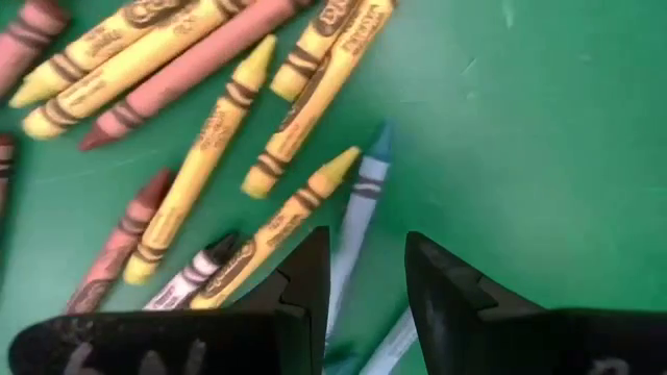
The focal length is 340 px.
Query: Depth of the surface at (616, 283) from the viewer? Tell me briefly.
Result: 11.5 cm, roughly.
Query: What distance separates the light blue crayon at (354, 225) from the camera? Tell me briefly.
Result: Close to 10.8 cm.
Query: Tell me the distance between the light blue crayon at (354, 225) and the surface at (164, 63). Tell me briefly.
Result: Approximately 7.3 cm.
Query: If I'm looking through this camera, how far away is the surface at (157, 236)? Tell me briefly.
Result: Depth: 10.8 cm.
